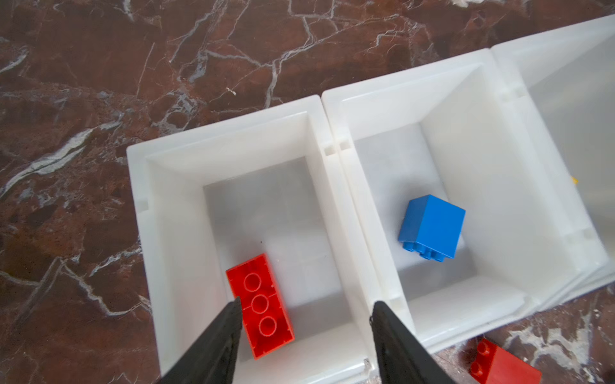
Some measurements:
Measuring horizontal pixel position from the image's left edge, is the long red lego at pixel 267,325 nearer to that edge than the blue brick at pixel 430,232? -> yes
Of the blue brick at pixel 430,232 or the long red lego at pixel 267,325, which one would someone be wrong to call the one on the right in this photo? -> the long red lego
